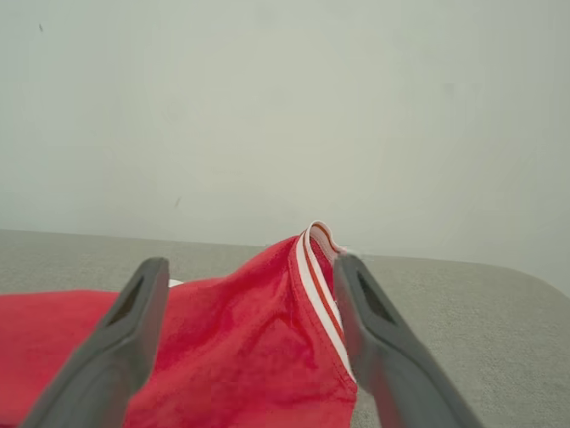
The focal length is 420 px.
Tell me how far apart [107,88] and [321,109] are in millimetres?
315

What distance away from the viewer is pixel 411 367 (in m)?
0.075

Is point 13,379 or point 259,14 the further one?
point 259,14

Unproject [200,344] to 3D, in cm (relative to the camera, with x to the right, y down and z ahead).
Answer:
(-5.1, 7.8, 23.9)

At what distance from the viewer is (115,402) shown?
70 mm

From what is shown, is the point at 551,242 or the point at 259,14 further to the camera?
the point at 551,242

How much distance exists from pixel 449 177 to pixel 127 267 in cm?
49.3

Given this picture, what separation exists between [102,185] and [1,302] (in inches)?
17.37

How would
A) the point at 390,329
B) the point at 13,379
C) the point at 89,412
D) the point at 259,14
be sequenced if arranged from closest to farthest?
1. the point at 89,412
2. the point at 390,329
3. the point at 13,379
4. the point at 259,14

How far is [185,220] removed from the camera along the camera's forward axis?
0.671 meters

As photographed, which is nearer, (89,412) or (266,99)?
(89,412)

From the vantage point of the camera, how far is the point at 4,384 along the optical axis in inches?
8.20

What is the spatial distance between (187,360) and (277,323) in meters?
0.060

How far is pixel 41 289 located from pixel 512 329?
43.3cm

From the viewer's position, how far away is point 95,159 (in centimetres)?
64.0

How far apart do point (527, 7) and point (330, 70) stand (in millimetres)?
274

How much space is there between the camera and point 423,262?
21.05 inches

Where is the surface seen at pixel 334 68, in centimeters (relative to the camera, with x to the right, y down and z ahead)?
(6.9, -20.4, 61.1)

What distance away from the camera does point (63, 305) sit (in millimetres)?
239

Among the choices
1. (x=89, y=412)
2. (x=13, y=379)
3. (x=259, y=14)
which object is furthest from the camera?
(x=259, y=14)

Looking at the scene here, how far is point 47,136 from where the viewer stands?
628mm

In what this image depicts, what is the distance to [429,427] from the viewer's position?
0.213 feet

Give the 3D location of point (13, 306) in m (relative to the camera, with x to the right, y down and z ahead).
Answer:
(-0.166, 0.055, 0.237)
